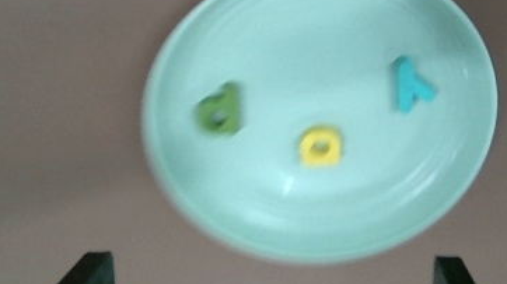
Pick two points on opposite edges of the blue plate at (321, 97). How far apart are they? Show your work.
Real size ~ 19.9 cm
Opposite edges: (143, 109), (496, 109)
Size in pixels = 496 - 143 = 353 px
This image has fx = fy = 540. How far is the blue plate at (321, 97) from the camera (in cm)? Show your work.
Distance = focal length * real size / size in pixels = 540 * 19.9 / 353 = 30.4 cm
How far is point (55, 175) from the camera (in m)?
0.346
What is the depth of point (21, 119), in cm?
32.7
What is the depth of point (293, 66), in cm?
31.6
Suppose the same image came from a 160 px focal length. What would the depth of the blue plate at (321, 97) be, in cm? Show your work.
Distance = focal length * real size / size in pixels = 160 * 19.9 / 353 = 9.0 cm
